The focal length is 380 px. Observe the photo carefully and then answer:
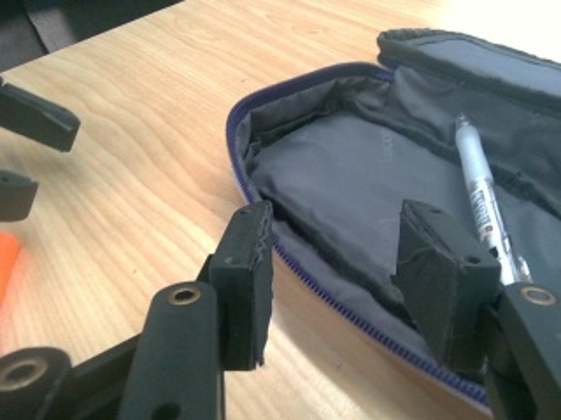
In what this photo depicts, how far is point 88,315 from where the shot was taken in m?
0.177

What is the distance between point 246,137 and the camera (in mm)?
199

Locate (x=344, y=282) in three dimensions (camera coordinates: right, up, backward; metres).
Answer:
(0.025, -0.028, -0.146)

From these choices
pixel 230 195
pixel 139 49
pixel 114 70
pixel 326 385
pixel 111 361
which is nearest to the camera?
pixel 111 361

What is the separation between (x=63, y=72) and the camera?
1.097 feet

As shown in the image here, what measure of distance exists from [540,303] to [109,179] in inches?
9.07

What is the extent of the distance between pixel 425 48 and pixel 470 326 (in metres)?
0.212

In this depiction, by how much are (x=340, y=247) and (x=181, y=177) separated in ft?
0.365

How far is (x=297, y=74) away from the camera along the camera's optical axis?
28.9 cm

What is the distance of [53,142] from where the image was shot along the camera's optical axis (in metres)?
0.227

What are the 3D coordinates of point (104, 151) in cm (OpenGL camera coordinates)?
(-11.4, 3.8, -25.5)

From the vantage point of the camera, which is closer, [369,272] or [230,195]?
[369,272]

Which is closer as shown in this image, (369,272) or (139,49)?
(369,272)

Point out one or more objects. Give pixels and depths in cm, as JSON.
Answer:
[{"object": "pen", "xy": [481, 188], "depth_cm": 16.5}]

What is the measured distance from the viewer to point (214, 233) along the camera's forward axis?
0.198m

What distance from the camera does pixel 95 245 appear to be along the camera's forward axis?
20.3cm

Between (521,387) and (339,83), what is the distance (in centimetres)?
19.4

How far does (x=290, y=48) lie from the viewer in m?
0.318
